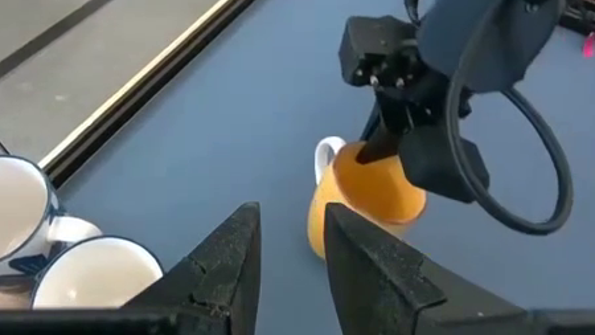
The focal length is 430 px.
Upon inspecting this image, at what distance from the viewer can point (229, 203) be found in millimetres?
459

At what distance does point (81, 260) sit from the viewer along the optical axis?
26.6 cm

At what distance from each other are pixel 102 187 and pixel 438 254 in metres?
0.363

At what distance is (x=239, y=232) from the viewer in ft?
0.280

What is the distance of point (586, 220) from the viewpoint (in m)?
0.509

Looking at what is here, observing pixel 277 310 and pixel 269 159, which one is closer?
pixel 277 310

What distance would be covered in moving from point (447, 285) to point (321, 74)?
521 mm

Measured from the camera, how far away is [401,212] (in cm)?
38.6

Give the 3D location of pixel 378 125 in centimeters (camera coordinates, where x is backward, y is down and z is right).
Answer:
(-38.0, -3.7, 7.0)

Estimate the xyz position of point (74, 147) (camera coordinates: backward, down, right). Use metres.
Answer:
(-0.451, -0.022, -0.247)

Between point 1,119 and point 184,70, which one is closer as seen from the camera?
point 184,70

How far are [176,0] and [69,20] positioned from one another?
0.476m

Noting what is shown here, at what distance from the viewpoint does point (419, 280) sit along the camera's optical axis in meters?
0.069

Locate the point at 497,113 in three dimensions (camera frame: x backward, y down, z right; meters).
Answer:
(-0.572, -0.070, 0.255)

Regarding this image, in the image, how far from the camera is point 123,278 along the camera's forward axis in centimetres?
27.1

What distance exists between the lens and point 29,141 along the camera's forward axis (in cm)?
142.2

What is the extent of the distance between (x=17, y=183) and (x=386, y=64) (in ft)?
0.916

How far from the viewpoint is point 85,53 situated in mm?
1655

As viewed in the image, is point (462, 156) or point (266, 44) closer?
point (462, 156)

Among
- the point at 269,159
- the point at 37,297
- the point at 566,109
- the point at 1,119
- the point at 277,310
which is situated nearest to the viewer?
the point at 37,297

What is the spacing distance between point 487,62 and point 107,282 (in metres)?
0.265

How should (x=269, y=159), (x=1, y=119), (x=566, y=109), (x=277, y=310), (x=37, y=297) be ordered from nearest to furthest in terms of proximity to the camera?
1. (x=37, y=297)
2. (x=277, y=310)
3. (x=269, y=159)
4. (x=566, y=109)
5. (x=1, y=119)

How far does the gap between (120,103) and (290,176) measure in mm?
218
